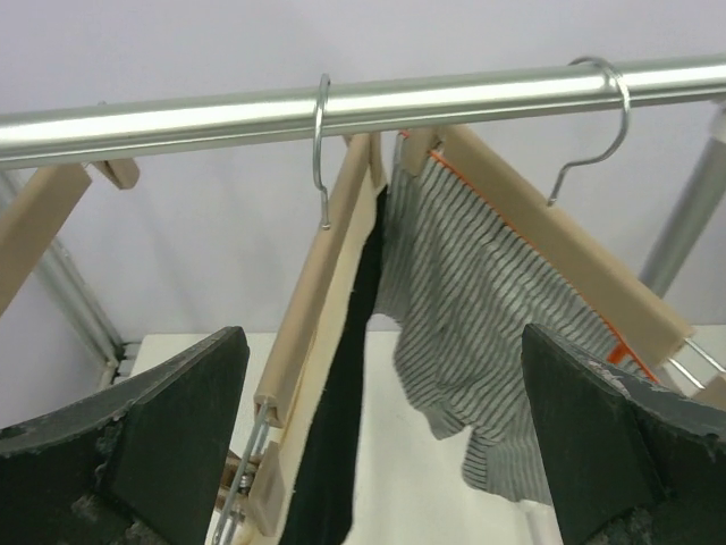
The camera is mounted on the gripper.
Work out how far the metal rail seen at <185, 116> is from the camera's viewpoint. Give it in cm. Leave out the unit.
18.4
How far away does pixel <717, 172> sit from the point where this was shot? Give it in cm. Leave out the unit.
24.5
Determine the additional camera distance of pixel <703, 329> over pixel <700, 93>. Give it in cm. Leave out the unit.
56.8
Any idea how far the metal rail seen at <185, 116> is from pixel <499, 100>? Give it in cm. Leave out the unit.
12.1
